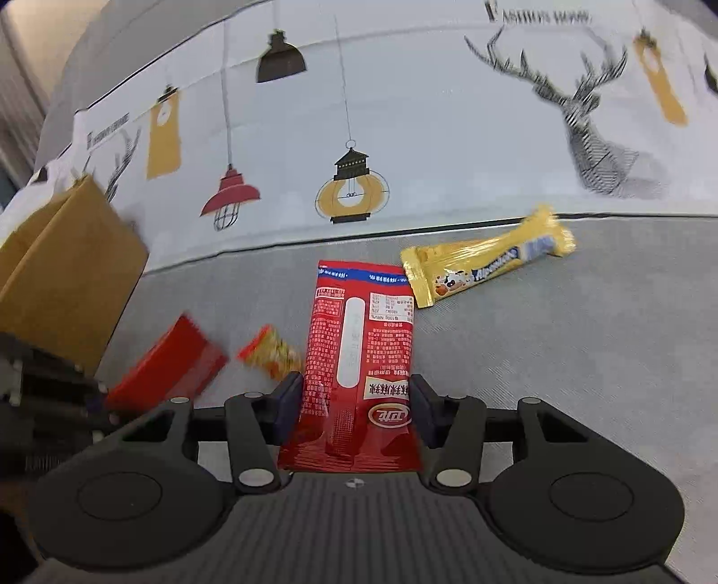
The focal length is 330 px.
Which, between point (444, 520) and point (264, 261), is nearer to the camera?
point (444, 520)

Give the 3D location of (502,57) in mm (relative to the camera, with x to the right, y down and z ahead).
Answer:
(147, -246, 249)

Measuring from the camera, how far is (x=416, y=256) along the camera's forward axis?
206 millimetres

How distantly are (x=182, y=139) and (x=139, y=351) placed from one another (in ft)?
0.819

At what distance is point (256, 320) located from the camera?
24.1 centimetres

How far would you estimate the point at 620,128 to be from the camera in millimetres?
222

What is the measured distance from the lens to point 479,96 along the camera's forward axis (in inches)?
10.23

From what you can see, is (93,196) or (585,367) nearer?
(585,367)

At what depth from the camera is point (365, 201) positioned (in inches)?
10.95

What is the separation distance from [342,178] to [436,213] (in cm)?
9.3

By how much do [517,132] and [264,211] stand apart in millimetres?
250

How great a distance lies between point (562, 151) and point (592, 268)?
0.126 meters

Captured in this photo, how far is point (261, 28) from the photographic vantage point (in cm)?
28.3

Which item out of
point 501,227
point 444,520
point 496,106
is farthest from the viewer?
point 496,106

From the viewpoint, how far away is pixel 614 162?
0.225 m

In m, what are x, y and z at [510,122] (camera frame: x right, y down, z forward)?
(0.141, -0.164, 0.253)

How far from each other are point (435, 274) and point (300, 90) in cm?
24.7

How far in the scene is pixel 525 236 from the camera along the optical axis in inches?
7.95

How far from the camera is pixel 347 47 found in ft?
0.908

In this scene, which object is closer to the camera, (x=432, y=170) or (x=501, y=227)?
(x=501, y=227)

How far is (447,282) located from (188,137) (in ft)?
1.112

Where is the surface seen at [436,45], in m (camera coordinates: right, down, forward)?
(0.081, -0.259, 0.261)

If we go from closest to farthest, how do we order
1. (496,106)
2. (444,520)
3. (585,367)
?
(444,520) < (585,367) < (496,106)
